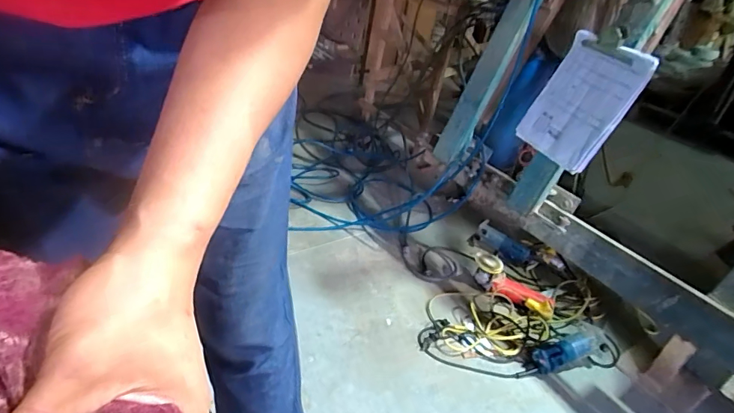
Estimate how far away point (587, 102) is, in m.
0.999
